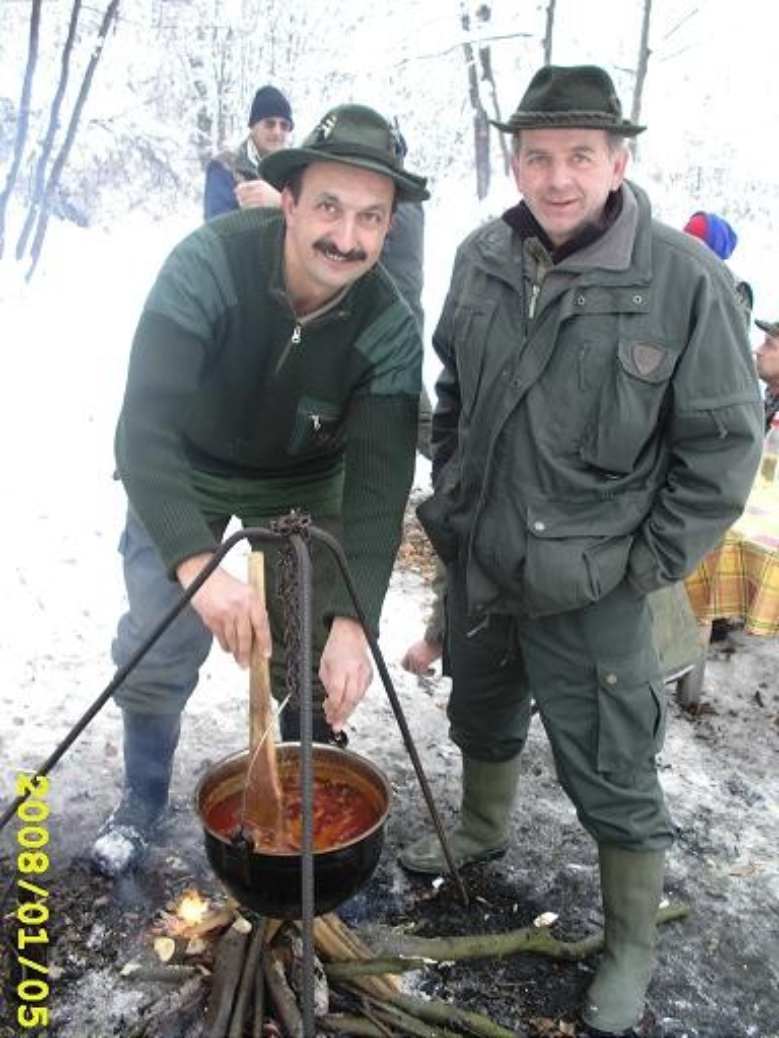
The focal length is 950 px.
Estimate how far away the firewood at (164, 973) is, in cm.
259.4
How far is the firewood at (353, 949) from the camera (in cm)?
268.9
